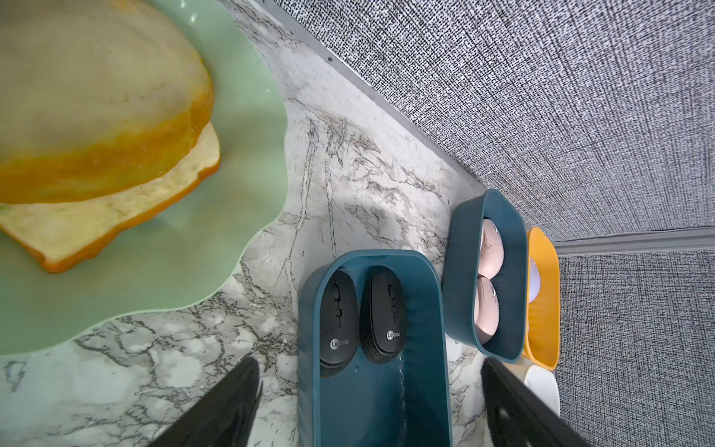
Q: If the end effector travels 25 inches straight along where it's pointed, does it stop short of the dark teal plastic box at (492, 207)? True or false?
A: False
Q: Work out how far the gripper fingertips are from the pale green plate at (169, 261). (in inches)
A: 6.2
Q: What lateral offset do the fingertips have to make up to be aligned with the dark teal plastic box at (492, 207) (inches)? Use signs: + is right.
A: 8.7
